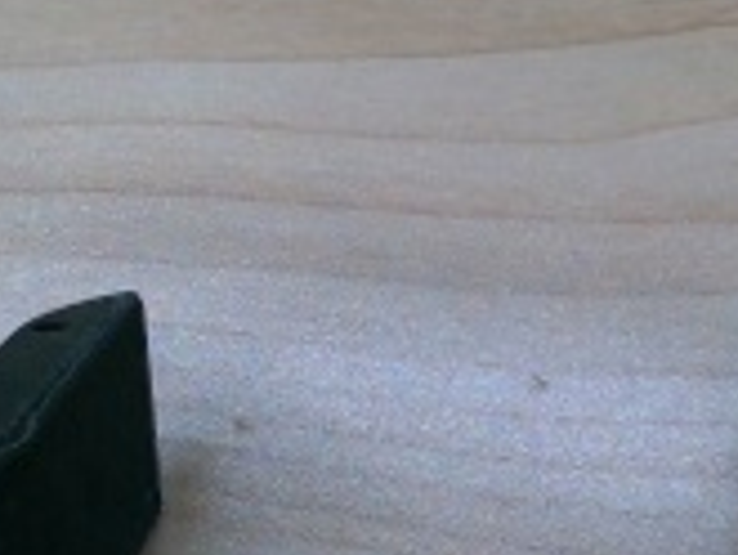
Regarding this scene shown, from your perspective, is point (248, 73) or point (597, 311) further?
point (248, 73)

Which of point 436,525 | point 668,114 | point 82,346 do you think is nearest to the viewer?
point 82,346

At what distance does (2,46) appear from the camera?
0.137m

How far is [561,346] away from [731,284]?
0.073 feet

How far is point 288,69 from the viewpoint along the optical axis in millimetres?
133

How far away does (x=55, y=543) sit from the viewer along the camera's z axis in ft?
0.236

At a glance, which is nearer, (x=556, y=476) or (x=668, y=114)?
(x=556, y=476)

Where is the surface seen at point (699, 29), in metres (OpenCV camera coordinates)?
(0.046, -0.034, 0.134)

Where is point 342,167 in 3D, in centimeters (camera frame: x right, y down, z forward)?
(-0.3, -1.4, 12.4)

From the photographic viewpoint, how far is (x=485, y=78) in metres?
0.131

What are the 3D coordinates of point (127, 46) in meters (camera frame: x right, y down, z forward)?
(-0.033, -0.031, 0.136)

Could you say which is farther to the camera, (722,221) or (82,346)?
(722,221)

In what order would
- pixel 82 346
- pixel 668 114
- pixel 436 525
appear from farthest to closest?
pixel 668 114
pixel 436 525
pixel 82 346

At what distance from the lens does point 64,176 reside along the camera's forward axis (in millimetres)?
125

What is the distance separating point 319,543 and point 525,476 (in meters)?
0.023

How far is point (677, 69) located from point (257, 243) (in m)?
0.061

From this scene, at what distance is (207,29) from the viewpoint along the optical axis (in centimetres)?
13.7

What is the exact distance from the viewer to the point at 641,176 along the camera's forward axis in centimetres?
12.1

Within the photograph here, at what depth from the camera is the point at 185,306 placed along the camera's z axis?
11.5 cm

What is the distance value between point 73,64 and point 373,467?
0.071 m

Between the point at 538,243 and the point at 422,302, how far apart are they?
1.6cm

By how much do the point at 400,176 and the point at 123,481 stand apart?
55 millimetres

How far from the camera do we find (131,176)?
0.124m
